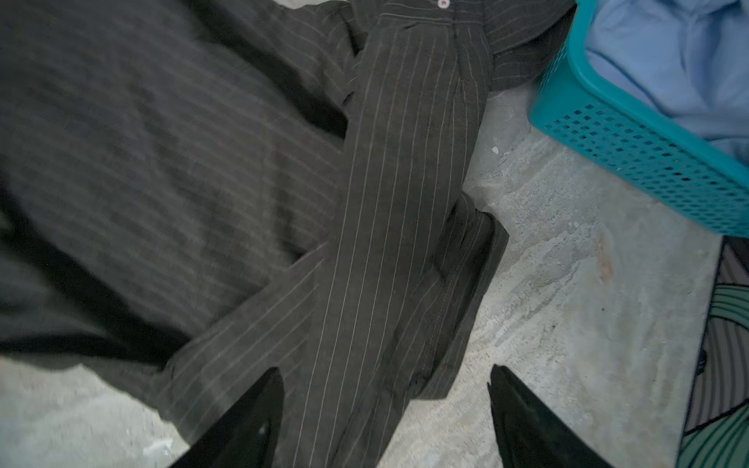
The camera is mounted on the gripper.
The lateral correction needed for the teal basket at 583,111 is to the right.
Counting only the direction the gripper points, the teal basket at 583,111 is ahead of the jaw tips by 7.8 inches.
The distance from the fingertips to the dark charcoal pinstriped shirt at 238,147 is 7.9 inches.
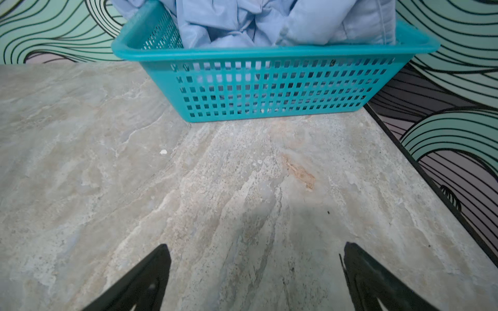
The lateral correction needed for the basket at 216,84 is to the left.
Counting only the direction the gripper points, the basket at 216,84 is ahead of the jaw tips by 5.9 inches.
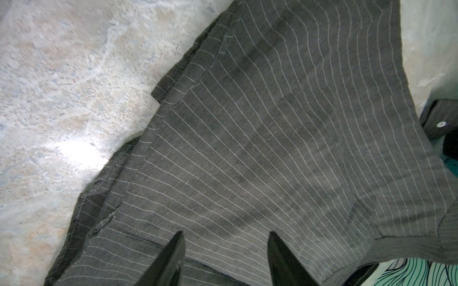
The lateral correction needed for the dark charcoal pinstriped shirt at 283,142 is to the right.
Counting only the direction the gripper points, the dark charcoal pinstriped shirt at 283,142 is ahead of the jaw tips by 4.3 inches.
